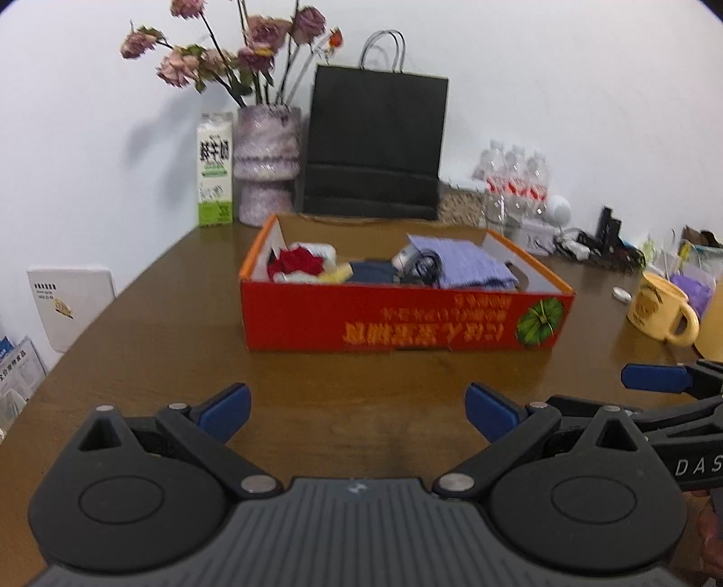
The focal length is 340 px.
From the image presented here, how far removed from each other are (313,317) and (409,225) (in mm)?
263

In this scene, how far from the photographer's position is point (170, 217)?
71.8 centimetres

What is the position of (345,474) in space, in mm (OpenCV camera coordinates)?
(-8, 108, 193)

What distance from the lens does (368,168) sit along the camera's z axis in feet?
1.97

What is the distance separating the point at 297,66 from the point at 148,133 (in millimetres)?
387

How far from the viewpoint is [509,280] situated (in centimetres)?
33.6

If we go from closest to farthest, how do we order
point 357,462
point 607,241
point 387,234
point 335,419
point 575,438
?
1. point 575,438
2. point 357,462
3. point 335,419
4. point 387,234
5. point 607,241

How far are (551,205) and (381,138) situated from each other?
0.45m

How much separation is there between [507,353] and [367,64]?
0.64 metres

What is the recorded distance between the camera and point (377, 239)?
48.9cm

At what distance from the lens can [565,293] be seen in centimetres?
30.2

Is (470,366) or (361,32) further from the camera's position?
(361,32)

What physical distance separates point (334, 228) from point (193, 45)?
0.44 m

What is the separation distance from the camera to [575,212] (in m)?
0.77

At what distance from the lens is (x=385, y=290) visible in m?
0.27

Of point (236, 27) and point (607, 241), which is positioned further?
point (607, 241)

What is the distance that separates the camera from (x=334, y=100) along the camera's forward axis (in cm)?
53.8

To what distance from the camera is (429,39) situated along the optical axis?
1.842 ft

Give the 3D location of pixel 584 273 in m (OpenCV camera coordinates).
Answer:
(0.467, -0.060, 0.587)

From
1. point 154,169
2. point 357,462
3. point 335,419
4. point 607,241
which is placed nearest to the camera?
point 357,462

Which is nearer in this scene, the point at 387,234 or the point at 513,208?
the point at 387,234

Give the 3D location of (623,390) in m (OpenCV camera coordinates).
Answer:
(0.283, 0.095, 0.270)
